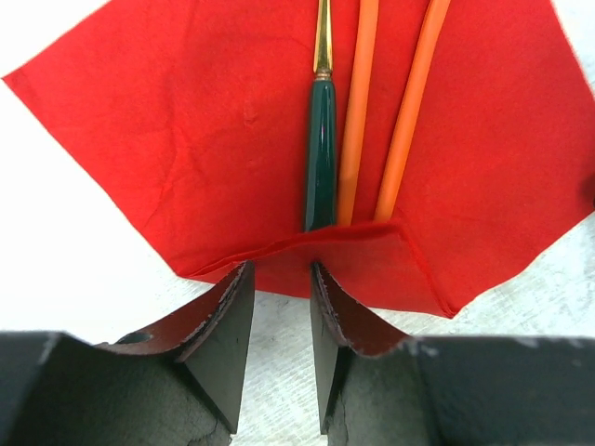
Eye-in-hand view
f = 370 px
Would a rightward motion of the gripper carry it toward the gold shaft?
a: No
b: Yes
b
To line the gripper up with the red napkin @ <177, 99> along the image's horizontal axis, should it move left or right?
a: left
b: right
a
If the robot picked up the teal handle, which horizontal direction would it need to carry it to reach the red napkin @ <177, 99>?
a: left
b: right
a
